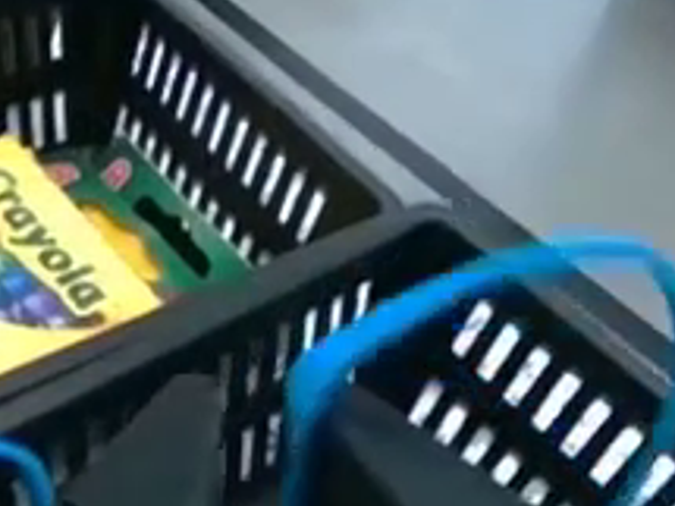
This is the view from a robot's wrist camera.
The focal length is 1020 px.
Tell me the distance from the viewpoint to the surface at (604,491).
19.4 centimeters
How much distance lies between the surface at (312,271) and the surface at (569,224), point to point?
175.7 centimeters
Camera distance of the surface at (569,224)?
189.9 centimeters
Ranking the surface at (73,504) and the surface at (149,259) by distance from the camera, which comes out farther?
The surface at (149,259)
what is distance of the surface at (529,416) to the camera
20.2 centimeters
How far into the scene is the surface at (23,297), counting from the camera?
20.9 centimeters
